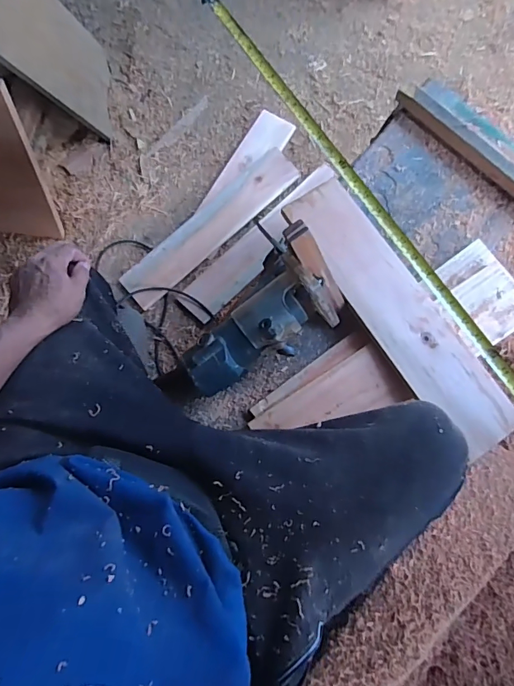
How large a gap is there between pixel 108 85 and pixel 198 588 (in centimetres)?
125.9

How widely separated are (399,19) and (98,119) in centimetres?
95.6

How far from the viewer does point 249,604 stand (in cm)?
43.4

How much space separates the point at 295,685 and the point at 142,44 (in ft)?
4.808

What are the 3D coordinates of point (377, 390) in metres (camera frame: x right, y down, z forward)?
(0.170, 0.067, 0.614)

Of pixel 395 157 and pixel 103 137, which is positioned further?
pixel 103 137

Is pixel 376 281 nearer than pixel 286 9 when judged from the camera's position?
Yes

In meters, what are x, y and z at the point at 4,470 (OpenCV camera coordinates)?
(-0.260, 0.131, 0.449)

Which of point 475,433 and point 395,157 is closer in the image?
point 475,433

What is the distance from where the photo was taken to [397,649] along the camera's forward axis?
720 mm

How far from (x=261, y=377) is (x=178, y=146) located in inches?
33.58

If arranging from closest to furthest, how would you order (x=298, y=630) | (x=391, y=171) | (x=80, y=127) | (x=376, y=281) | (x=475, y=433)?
(x=298, y=630), (x=475, y=433), (x=376, y=281), (x=391, y=171), (x=80, y=127)

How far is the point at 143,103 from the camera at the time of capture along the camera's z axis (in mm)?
1195

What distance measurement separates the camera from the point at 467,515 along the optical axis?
0.772 meters

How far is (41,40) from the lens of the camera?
96.6cm

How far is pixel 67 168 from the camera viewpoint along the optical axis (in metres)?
1.122

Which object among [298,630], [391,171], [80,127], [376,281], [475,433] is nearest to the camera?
[298,630]

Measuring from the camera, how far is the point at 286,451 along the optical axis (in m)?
0.493

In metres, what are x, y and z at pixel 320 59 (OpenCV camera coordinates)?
(0.186, -0.823, 1.269)

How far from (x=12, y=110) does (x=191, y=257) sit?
51.7cm

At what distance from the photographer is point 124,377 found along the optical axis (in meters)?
0.550

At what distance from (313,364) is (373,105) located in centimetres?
97.9

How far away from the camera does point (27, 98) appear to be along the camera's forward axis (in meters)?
1.007
